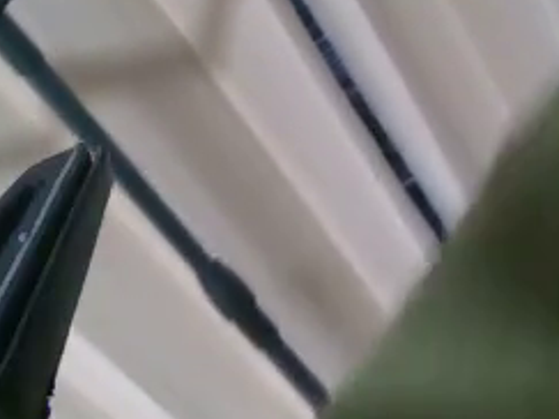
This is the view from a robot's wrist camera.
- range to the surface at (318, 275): 0.871 meters
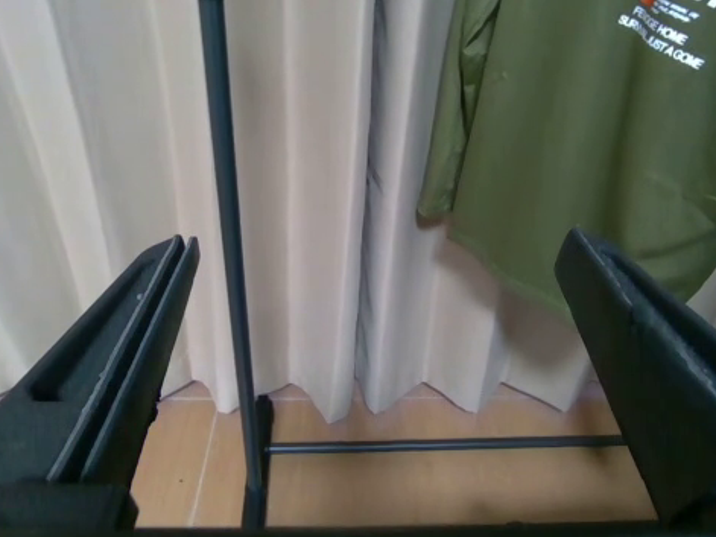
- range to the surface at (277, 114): 0.696 meters
